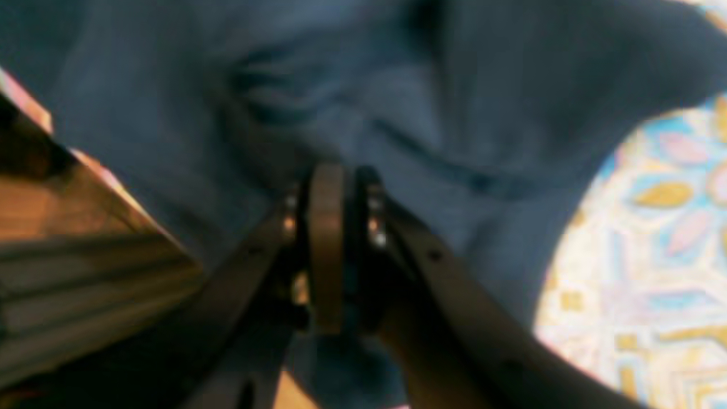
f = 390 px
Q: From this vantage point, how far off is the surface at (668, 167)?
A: 149 millimeters.
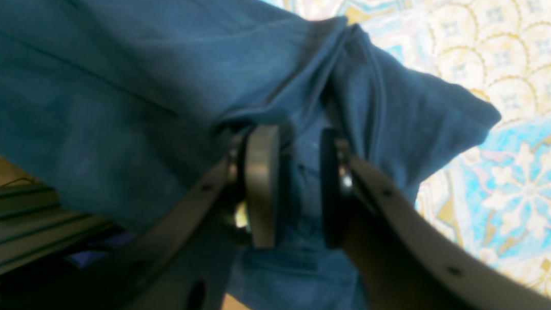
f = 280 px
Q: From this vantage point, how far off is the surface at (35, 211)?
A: 305 millimeters.
